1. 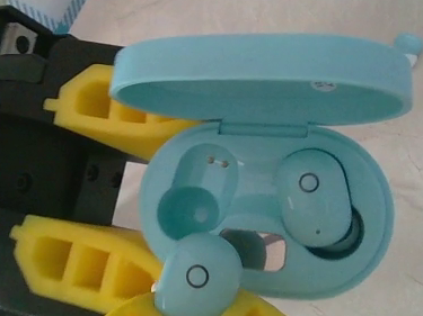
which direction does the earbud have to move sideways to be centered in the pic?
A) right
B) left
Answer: B)
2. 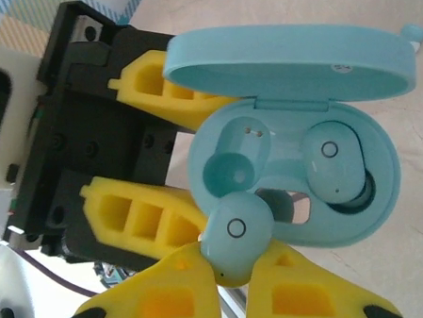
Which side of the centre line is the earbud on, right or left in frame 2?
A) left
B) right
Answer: B)
